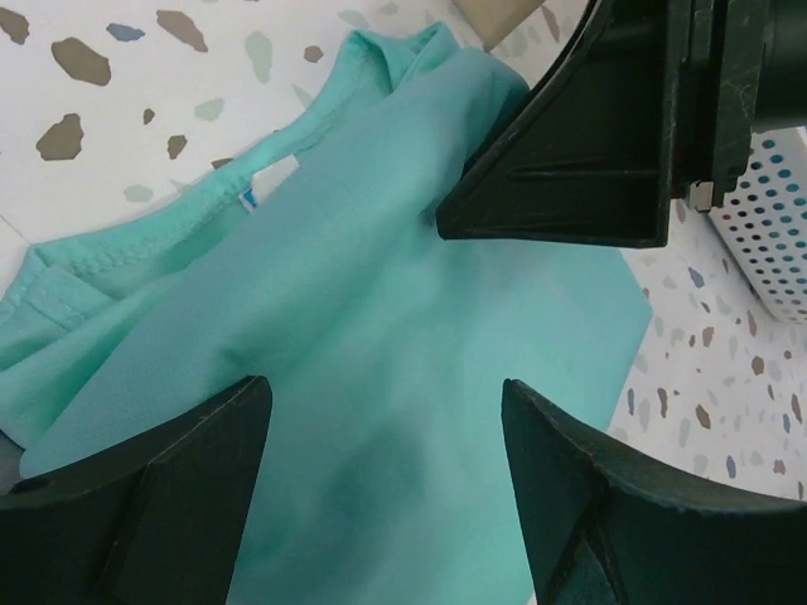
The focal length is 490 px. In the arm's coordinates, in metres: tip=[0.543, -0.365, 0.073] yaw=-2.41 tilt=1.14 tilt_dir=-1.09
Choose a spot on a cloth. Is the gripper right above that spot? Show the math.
Cloth: pixel (385, 330)
Going straight down, the gripper lands at: (343, 393)
Offset right in the image ≈ 0.016 m
Offset up in the image ≈ 0.024 m
Image right, in the arm's axes = (cos(yaw), sin(yaw)) = (cos(-2.41), sin(-2.41)) = (-0.744, -0.668)
Image up, in the arm's axes = (-sin(yaw), cos(yaw)) = (0.668, -0.744)
Move = offset right × image right + offset up × image up = 0.016 × (-0.744, -0.668) + 0.024 × (0.668, -0.744) = (0.004, -0.029) m
Target = tip + move = (0.543, -0.365) + (0.004, -0.029) = (0.547, -0.394) m
Distance to move = √(0.004² + (-0.029)²) = 0.029 m
Lined up (within 0.02 m)? 0.029 ≥ 0.02, so no
